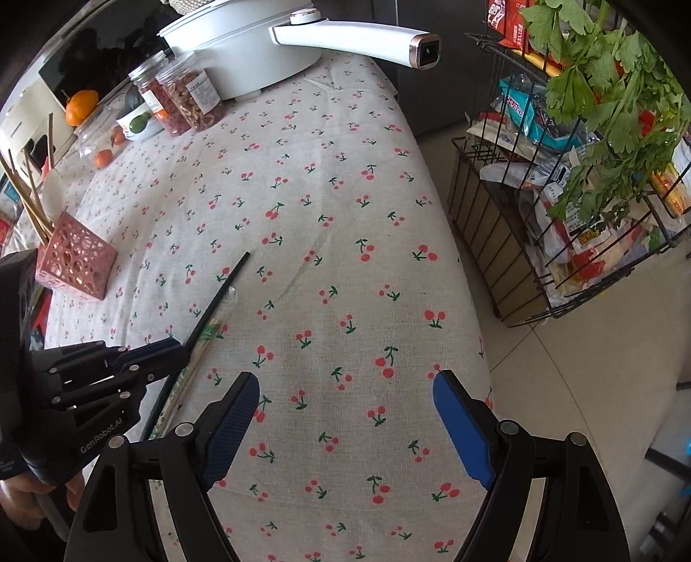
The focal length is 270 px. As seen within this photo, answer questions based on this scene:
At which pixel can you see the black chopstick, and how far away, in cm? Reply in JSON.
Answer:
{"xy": [225, 289], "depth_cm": 18.8}

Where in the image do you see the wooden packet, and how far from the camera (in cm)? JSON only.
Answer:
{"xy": [202, 341], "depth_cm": 17.7}

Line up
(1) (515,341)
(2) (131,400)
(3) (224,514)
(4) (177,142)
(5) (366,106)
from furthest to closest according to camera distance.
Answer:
1. (1) (515,341)
2. (4) (177,142)
3. (5) (366,106)
4. (3) (224,514)
5. (2) (131,400)

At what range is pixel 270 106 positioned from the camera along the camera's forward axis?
0.267 metres

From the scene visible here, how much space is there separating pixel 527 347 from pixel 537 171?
0.367 m

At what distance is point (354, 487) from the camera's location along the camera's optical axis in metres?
0.130

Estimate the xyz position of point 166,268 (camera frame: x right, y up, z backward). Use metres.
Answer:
(-0.170, 0.034, -0.207)

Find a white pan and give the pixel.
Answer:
[258, 56]

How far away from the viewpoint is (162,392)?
166mm

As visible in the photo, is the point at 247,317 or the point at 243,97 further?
the point at 243,97

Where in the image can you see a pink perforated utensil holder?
(75,261)

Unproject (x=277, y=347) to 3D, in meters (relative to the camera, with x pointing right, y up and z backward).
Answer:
(-0.046, -0.028, -0.169)

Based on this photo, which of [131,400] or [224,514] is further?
[224,514]

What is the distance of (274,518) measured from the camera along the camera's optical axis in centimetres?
12.6

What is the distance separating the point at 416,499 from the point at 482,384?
0.082 metres

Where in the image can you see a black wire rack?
[561,215]

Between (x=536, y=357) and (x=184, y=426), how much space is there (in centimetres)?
57.0

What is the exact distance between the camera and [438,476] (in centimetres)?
12.6

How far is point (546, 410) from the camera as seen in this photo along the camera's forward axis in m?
0.399

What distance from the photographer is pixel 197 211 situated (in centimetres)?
22.3

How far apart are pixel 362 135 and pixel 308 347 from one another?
0.203 meters

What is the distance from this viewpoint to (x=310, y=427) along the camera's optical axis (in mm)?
147
